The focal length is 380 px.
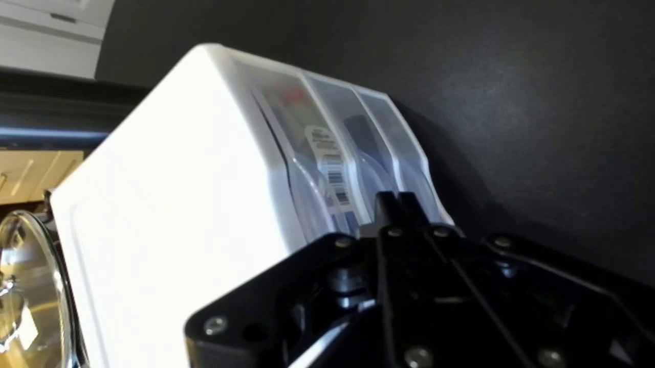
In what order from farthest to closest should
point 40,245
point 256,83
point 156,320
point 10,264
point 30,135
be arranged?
point 10,264
point 40,245
point 30,135
point 156,320
point 256,83

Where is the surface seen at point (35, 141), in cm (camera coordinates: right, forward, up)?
(-30.5, 38.9, 4.5)

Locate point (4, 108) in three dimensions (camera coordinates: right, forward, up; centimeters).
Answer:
(-31.0, 35.9, 7.3)

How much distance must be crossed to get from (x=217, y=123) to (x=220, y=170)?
0.021 metres

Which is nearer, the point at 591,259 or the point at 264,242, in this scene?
the point at 264,242

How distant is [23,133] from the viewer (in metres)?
0.376

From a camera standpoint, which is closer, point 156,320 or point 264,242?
point 264,242

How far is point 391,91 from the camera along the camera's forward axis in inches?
11.92

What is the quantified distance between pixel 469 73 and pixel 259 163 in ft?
0.614

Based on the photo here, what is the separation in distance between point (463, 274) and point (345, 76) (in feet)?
0.843

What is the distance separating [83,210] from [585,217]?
0.312 m

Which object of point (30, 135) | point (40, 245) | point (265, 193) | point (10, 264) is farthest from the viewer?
point (10, 264)

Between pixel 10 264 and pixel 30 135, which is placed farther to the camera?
pixel 10 264

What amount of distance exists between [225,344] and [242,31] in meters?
0.374

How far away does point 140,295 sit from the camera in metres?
0.204

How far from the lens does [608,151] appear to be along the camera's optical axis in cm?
22.6

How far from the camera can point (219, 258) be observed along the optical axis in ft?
0.548

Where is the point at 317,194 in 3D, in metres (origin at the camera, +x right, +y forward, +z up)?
(-0.005, 0.168, -0.004)

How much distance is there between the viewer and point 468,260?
0.105 m

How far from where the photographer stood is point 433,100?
11.20 inches

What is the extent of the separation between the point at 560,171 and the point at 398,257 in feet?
0.609

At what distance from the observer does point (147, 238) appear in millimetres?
196

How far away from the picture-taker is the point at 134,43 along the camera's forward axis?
508 millimetres
